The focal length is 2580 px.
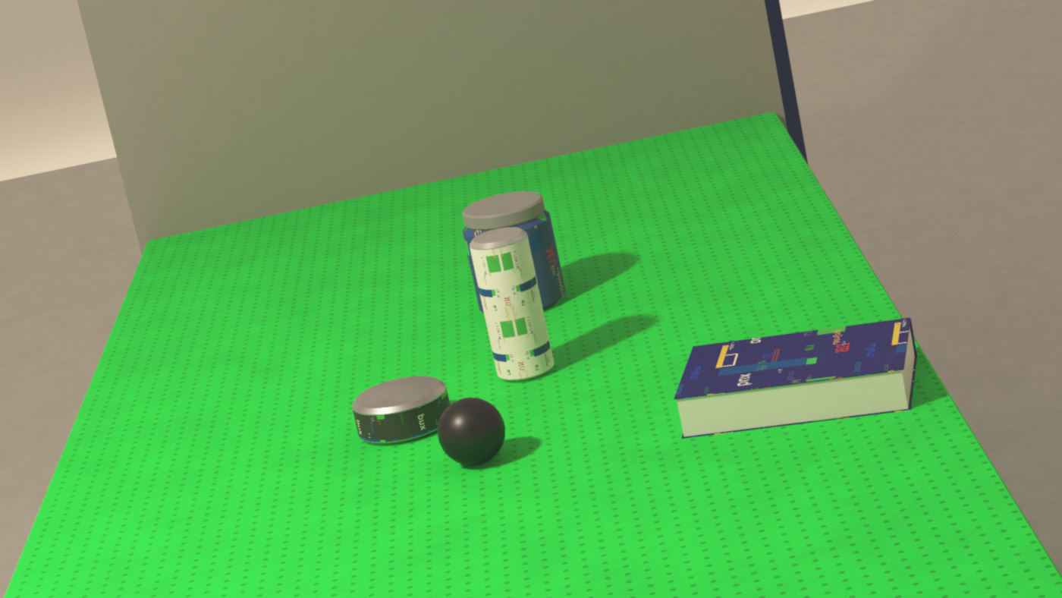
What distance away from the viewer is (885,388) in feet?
6.809

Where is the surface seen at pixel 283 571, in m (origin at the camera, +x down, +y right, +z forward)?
(0.212, -0.193, 2.017)

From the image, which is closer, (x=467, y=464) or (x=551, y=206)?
(x=467, y=464)

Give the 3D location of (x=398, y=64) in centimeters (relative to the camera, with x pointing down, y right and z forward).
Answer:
(-28.2, -15.9, 311.0)

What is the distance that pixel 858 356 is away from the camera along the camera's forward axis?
2117 millimetres

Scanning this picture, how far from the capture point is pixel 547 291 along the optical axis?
2.534 metres

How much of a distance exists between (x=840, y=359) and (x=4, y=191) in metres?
4.849

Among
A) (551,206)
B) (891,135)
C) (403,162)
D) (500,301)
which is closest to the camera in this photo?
(500,301)

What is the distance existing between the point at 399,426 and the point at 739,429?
0.312 metres

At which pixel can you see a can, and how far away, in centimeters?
(512, 304), 231.8 centimeters

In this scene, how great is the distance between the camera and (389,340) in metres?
2.552

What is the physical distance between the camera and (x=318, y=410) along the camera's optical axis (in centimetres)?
238.6

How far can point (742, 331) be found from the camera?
2.356m

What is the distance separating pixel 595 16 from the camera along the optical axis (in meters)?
3.103

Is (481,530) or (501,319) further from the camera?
(501,319)

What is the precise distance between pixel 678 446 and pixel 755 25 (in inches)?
43.91

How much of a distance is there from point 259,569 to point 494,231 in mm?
451

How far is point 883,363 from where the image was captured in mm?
2088
